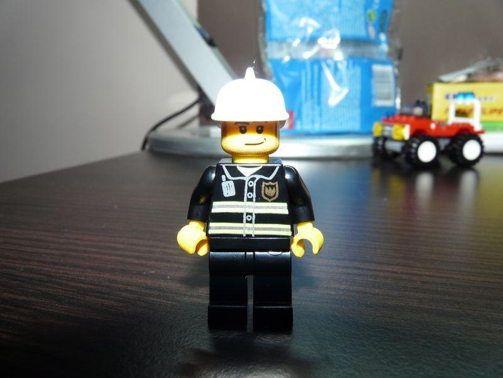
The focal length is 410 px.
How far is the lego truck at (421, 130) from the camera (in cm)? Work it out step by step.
Endpoints: (372, 132), (484, 130)
Real span: about 8.0 cm
Apparent span = sqrt((484 - 372)^2 + (132 - 130)^2) = 112 px
Depth = focal length * real span / apparent span = 410 * 8.0 / 112 = 29.3 cm
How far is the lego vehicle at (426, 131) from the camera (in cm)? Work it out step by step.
Endpoints: (372, 134), (484, 132)
Real span: about 8.1 cm
Apparent span = sqrt((484 - 372)^2 + (134 - 132)^2) = 112 px
Depth = focal length * real span / apparent span = 410 * 8.1 / 112 = 29.7 cm
